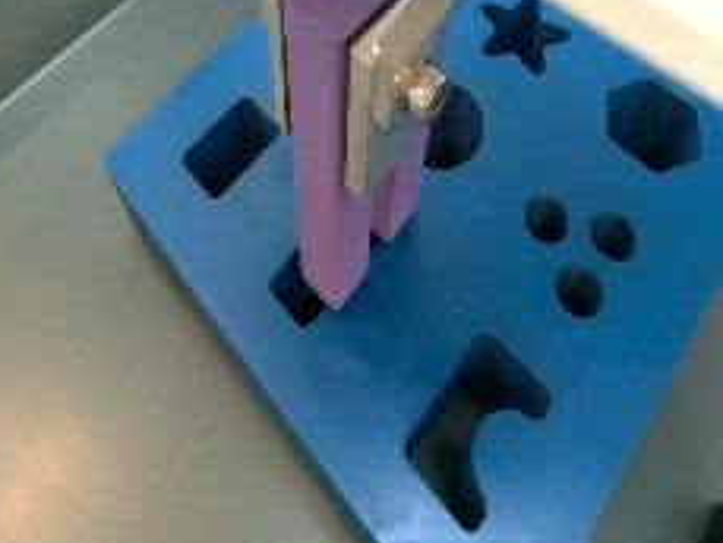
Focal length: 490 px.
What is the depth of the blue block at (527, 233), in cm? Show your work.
Real size ≈ 21.8 cm
Edge pixels: (274, 413), (707, 107)
Apparent size = √((707 - 274)² + (413 - 107)²) = 530 px
Distance from the camera = focal length · real size / apparent size = 490 · 21.8 / 530 = 20.2 cm
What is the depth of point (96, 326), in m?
0.257
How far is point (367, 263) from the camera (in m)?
0.193
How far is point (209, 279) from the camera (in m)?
0.207
